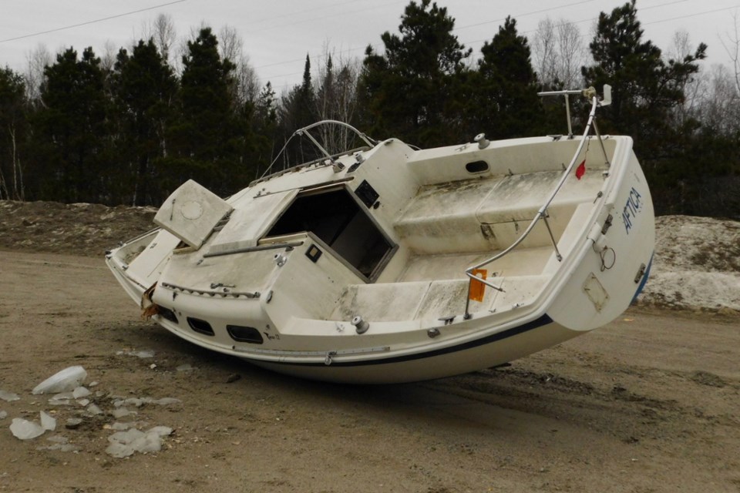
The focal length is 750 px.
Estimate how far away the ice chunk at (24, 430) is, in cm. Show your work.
Endpoints: (10, 423), (43, 433)
Actual size ≈ 24.8 cm
Size in pixels = √((43 - 10)² + (433 - 423)²) = 34 px
Depth = focal length × actual size / size in pixels = 750 × 24.8 / 34 = 547.1 cm
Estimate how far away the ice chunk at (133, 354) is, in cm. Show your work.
Endpoints: (115, 352), (154, 355)
Actual size ≈ 40.4 cm
Size in pixels = √((154 - 115)² + (355 - 352)²) = 39 px
Depth = focal length × actual size / size in pixels = 750 × 40.4 / 39 = 776.9 cm
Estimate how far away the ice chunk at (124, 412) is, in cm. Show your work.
Endpoints: (112, 415), (136, 411)
Actual size ≈ 18.9 cm
Size in pixels = √((136 - 112)² + (415 - 411)²) = 24 px
Depth = focal length × actual size / size in pixels = 750 × 18.9 / 24 = 590.6 cm
